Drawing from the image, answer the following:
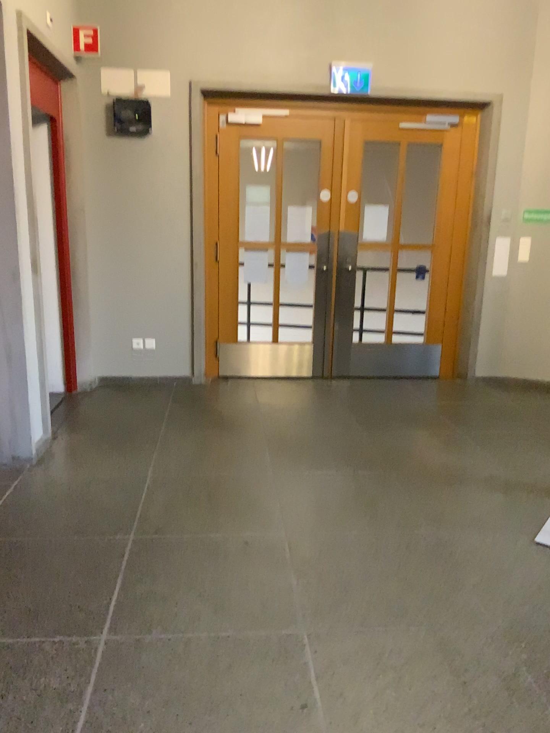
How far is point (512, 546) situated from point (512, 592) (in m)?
0.37

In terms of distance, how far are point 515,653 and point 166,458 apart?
2147 millimetres

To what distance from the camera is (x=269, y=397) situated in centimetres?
490

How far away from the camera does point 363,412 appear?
4574 mm

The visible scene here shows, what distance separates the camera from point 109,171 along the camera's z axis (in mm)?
4797

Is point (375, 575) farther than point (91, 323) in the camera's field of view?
No

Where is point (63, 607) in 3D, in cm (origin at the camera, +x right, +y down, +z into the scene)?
(-77, 91, 221)

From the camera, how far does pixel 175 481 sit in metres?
3.27

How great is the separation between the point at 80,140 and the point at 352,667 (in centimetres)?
420

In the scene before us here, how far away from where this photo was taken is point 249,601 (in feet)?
7.48

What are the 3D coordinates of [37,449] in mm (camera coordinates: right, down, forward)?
(-1387, 534, 3553)

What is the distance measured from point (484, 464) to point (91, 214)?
344cm

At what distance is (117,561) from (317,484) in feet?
3.92

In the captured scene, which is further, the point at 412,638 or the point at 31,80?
the point at 31,80

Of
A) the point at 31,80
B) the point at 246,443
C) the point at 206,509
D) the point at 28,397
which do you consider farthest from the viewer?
the point at 31,80

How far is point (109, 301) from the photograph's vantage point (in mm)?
4934

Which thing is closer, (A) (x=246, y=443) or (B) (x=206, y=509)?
(B) (x=206, y=509)

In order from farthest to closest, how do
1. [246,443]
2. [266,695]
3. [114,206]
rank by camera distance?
[114,206] > [246,443] > [266,695]

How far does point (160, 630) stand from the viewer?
2.11 metres

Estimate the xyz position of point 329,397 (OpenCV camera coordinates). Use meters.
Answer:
(0.45, 0.32, 4.95)

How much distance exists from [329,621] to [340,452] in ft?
5.30

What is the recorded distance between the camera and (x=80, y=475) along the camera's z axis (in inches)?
131

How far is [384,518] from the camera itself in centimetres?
295
